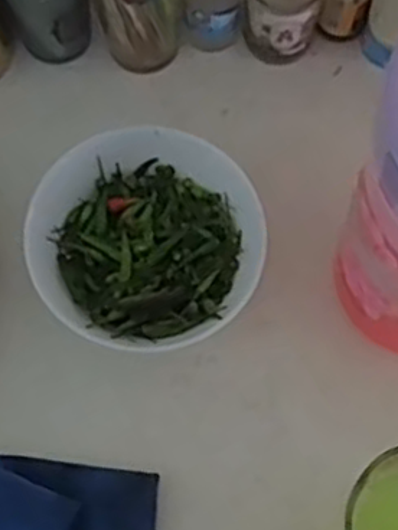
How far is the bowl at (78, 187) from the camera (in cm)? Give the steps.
Edges: (22, 239), (268, 239)
Real size ≈ 15.6 cm
Apparent size = 268 − 22 = 246 px
Focal length ≈ 870 px
Depth = focal length × real size / apparent size = 870 × 15.6 / 246 = 55.2 cm
